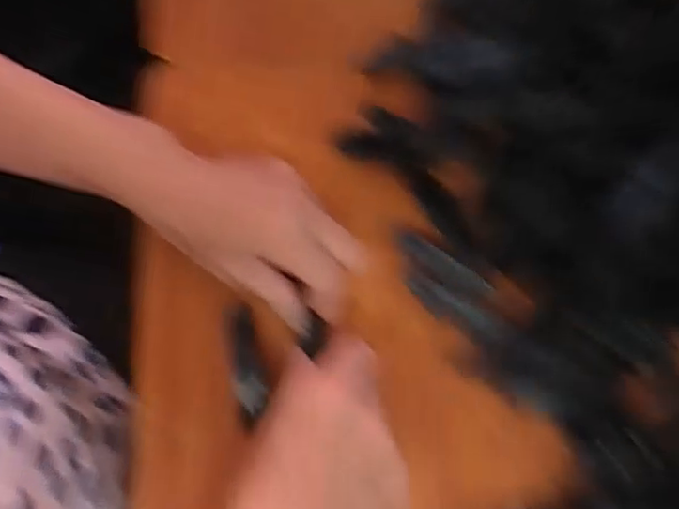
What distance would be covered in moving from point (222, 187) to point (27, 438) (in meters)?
0.165

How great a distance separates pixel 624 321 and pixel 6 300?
16.09 inches

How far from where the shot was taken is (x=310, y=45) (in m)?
0.422

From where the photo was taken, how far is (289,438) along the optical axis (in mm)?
300

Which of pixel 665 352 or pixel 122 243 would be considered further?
pixel 122 243

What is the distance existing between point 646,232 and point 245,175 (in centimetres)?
24.0

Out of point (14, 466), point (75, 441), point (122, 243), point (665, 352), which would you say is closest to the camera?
point (14, 466)

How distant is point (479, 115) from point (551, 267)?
10.5 cm

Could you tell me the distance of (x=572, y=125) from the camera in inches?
15.54

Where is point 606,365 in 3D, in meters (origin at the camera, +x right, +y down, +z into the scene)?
(0.162, 0.068, 0.384)

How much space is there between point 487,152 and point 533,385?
0.147m

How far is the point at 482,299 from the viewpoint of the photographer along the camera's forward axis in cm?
39.0

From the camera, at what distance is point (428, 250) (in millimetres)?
392

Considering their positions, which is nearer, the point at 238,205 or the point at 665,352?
the point at 238,205

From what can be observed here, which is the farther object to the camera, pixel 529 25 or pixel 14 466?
pixel 529 25

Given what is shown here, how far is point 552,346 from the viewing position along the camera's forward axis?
0.385 metres

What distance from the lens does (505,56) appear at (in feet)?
1.337

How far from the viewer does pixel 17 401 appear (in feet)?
1.032

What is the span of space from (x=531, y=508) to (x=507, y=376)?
7.7 cm

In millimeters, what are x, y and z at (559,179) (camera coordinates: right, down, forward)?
(135, -46, 387)

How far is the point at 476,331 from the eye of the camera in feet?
1.280

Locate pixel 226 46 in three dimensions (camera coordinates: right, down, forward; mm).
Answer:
(-77, -142, 415)

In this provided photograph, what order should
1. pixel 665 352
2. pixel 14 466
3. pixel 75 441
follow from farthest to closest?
pixel 665 352
pixel 75 441
pixel 14 466
